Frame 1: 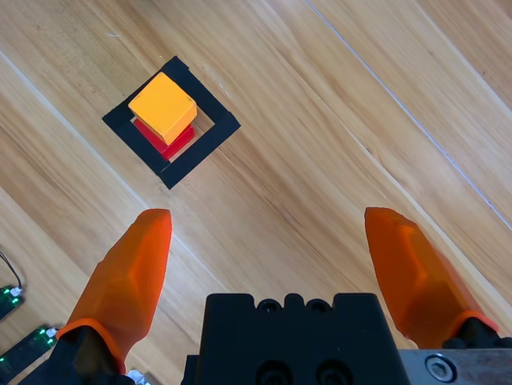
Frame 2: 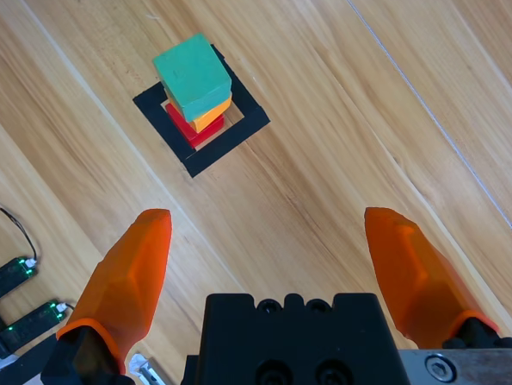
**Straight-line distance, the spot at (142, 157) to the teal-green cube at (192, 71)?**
140 millimetres

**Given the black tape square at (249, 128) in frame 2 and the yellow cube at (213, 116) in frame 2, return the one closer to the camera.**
the yellow cube

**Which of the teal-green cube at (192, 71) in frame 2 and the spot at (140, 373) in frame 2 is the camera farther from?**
the spot at (140, 373) in frame 2

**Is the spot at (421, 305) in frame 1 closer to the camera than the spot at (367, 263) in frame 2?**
yes

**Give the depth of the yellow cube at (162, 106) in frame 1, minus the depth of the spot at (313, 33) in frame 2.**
-95 millimetres

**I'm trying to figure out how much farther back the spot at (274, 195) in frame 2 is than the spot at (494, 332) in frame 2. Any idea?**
270 millimetres

